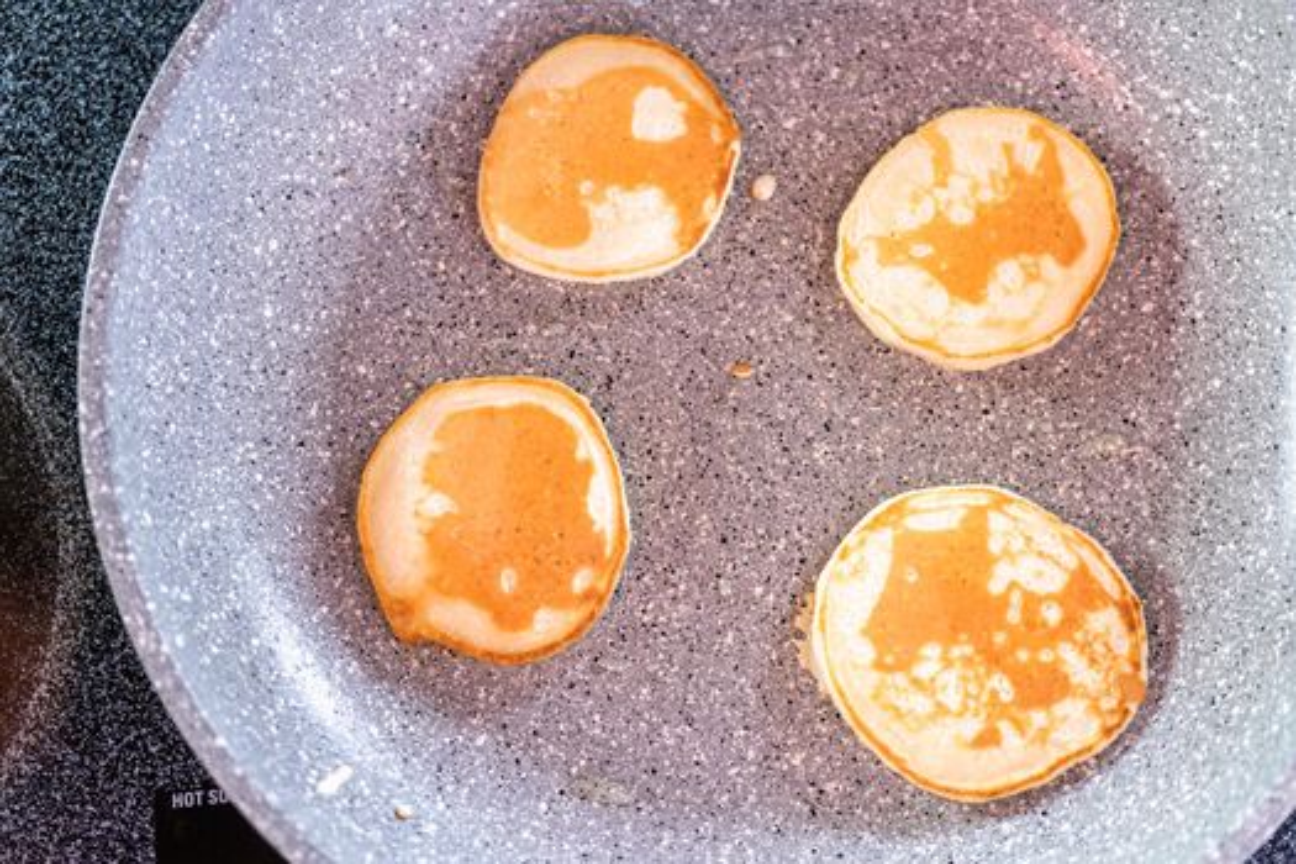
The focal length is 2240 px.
| true distance the pancake at (x=978, y=640) to the spot at pixel (x=1038, y=418) | 51 mm |
| estimated 3D distance, the spot at pixel (x=265, y=277) to the spot at pixel (x=815, y=591) | 138 mm |
| camera-to-spot at pixel (x=1038, y=418) distance | 499 mm |
| the pancake at (x=978, y=640) depth | 492 mm |
| distance from camera to the spot at pixel (x=815, y=591) | 494 mm |
| the spot at pixel (x=462, y=248) depth from viewpoint | 494 mm |
